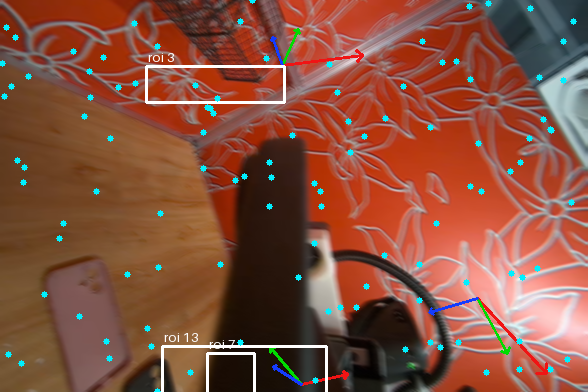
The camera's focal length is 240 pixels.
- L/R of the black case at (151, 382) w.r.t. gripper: left
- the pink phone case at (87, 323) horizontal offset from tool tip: 25.2 cm left
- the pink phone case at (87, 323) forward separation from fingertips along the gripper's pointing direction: 14.7 cm
